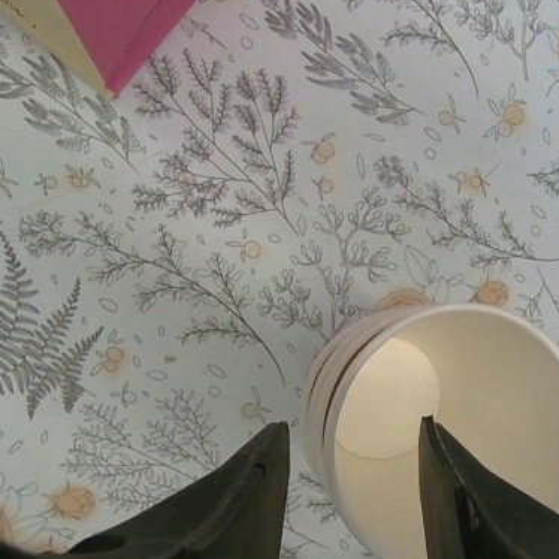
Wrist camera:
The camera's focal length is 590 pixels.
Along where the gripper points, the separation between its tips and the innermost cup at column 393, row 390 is 11.5 centimeters.
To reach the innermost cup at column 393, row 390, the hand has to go right.
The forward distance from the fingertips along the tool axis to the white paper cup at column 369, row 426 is 9.9 centimeters.
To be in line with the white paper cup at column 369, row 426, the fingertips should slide 0.7 centimeters right.
